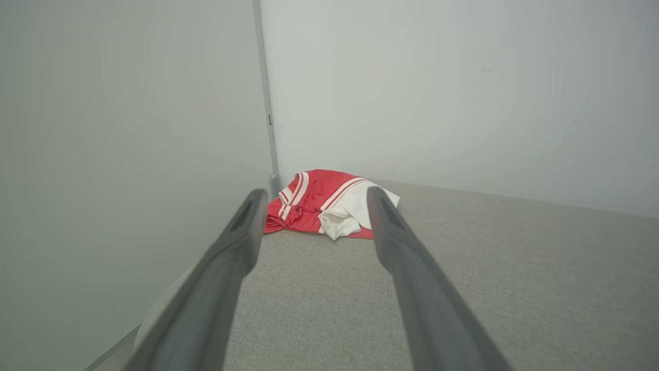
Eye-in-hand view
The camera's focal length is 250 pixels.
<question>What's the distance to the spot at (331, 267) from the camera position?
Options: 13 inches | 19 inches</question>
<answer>13 inches</answer>
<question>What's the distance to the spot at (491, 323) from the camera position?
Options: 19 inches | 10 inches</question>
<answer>10 inches</answer>
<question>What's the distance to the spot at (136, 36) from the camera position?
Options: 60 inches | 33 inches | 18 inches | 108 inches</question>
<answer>18 inches</answer>
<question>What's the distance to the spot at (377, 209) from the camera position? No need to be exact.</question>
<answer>4 inches</answer>
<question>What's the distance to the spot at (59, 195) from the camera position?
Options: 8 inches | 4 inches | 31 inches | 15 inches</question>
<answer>15 inches</answer>
